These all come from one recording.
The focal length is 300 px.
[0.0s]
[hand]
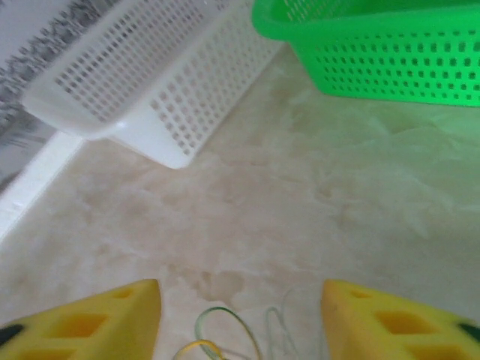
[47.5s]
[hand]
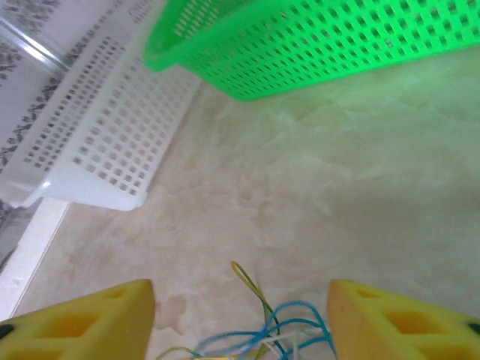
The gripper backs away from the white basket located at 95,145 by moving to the right.
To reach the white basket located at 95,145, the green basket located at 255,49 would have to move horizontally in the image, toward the left.
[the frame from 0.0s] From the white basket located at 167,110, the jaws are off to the right as seen in the photo.
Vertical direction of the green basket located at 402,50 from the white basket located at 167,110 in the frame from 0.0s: up
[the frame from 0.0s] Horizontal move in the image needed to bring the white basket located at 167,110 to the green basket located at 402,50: right.
